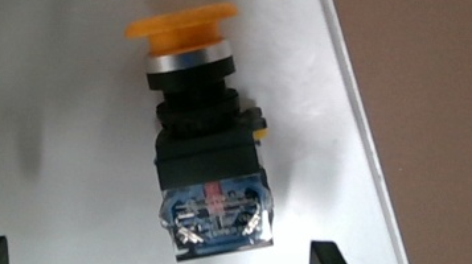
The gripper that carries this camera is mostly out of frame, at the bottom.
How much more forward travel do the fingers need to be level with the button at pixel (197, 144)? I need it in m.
Around 0.005 m

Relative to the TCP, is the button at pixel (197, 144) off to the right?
Yes

